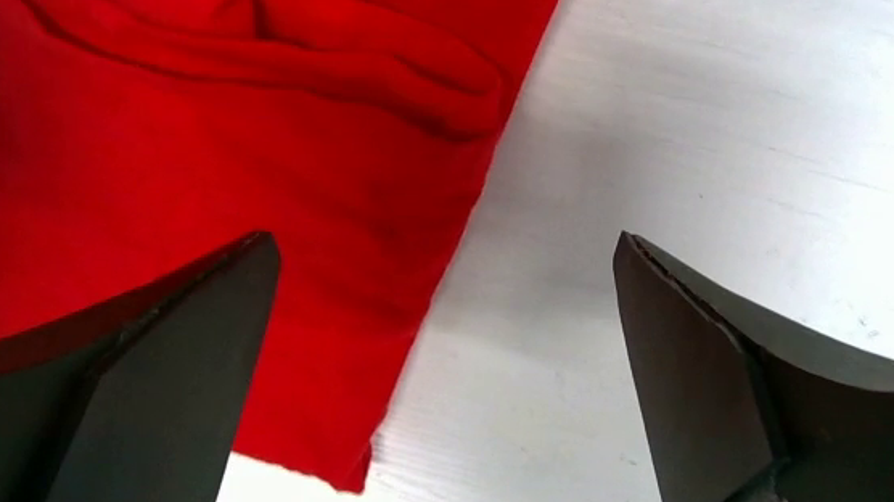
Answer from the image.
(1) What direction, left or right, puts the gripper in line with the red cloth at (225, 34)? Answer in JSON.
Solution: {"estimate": "left"}
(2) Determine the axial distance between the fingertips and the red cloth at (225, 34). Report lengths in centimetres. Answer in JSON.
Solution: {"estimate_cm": 7.2}
